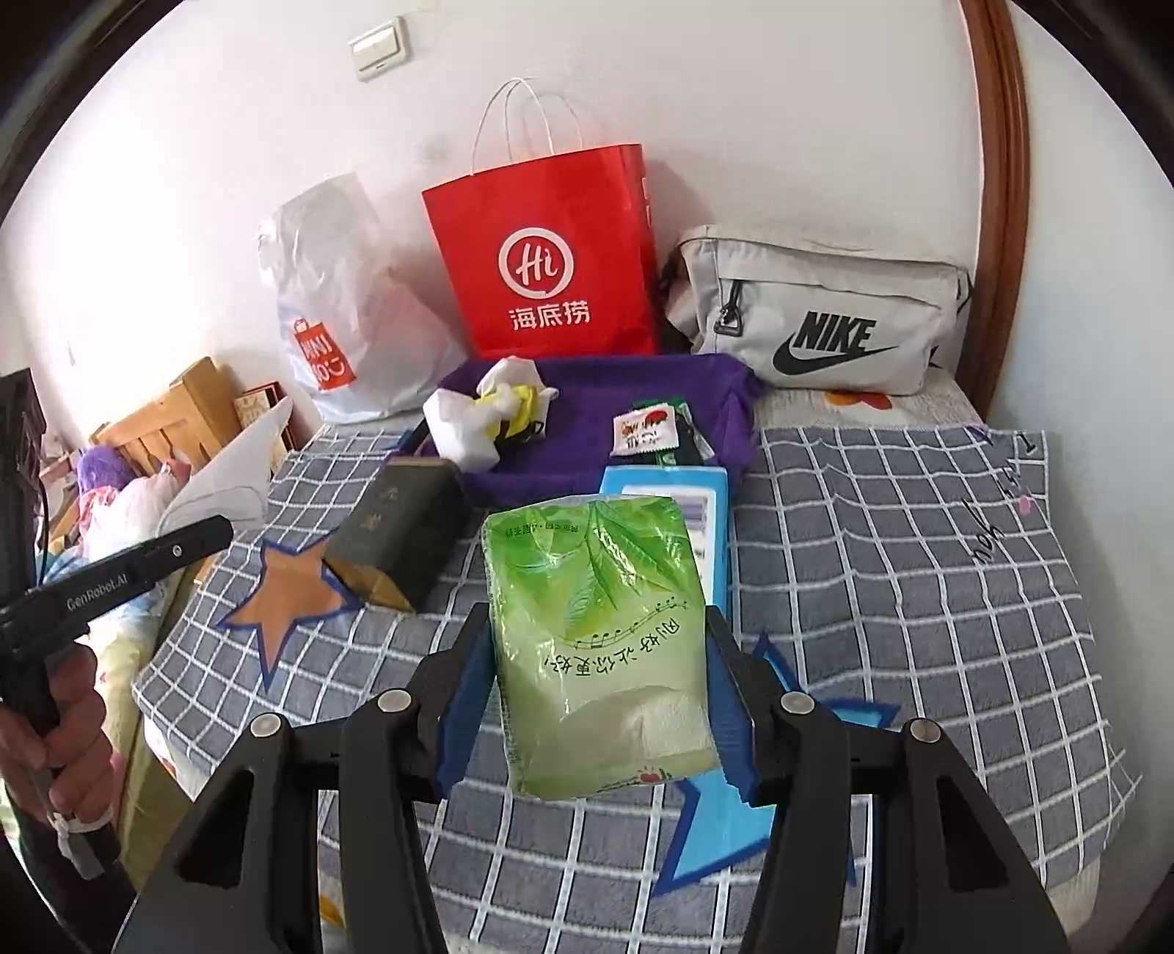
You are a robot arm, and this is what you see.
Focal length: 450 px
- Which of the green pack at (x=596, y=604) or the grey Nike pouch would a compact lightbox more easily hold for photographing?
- the green pack
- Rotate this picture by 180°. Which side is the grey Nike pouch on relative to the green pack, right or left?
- left
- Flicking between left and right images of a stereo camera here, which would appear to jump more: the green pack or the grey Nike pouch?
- the green pack
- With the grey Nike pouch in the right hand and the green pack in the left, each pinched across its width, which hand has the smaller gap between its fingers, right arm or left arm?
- left arm
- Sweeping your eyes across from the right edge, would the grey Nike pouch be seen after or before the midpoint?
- before
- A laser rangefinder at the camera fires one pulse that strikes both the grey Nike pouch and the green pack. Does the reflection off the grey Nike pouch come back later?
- yes
